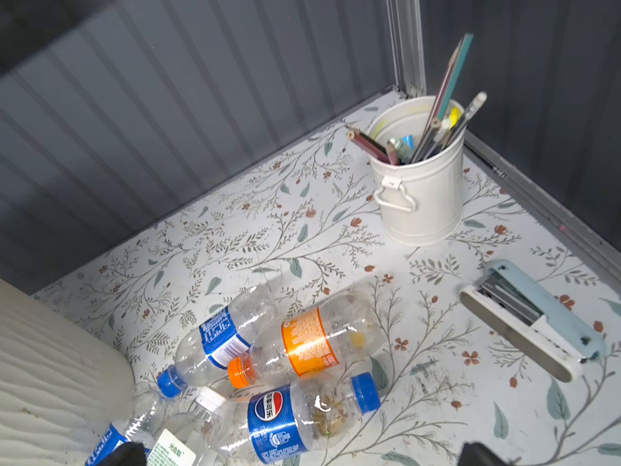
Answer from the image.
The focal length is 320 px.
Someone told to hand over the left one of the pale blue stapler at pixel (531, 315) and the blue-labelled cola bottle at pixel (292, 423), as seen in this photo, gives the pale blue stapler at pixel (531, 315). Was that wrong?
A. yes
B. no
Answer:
A
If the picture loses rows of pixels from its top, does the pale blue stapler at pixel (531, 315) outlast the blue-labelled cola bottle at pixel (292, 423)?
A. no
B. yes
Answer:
A
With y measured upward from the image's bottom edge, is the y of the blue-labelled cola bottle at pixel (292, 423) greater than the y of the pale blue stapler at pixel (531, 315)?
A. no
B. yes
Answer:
A
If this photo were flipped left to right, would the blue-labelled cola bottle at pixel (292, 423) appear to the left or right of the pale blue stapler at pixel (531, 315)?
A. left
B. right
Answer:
B
